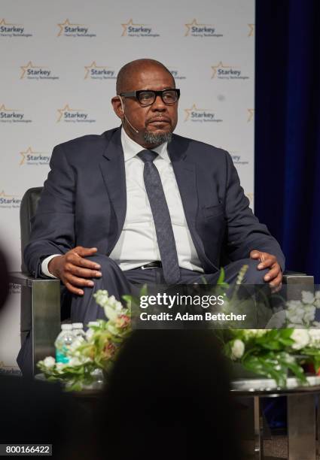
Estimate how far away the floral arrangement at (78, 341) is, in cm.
592.9
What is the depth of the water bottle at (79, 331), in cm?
610.3
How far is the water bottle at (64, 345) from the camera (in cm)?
604.0
